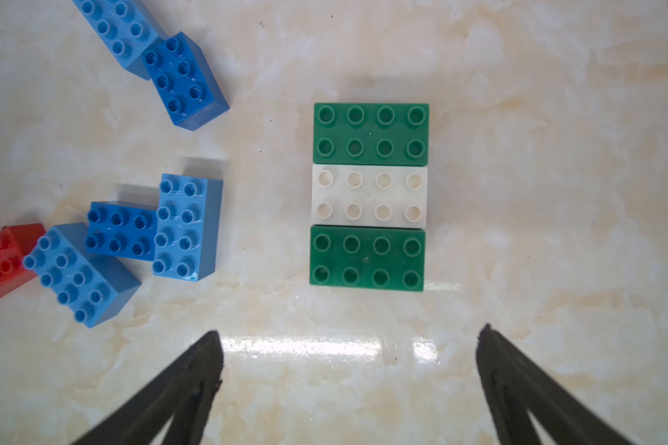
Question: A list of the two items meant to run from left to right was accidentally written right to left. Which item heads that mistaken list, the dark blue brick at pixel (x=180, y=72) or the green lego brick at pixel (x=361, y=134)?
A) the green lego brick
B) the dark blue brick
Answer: A

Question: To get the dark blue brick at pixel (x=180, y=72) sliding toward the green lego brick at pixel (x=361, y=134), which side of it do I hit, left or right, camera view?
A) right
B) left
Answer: B

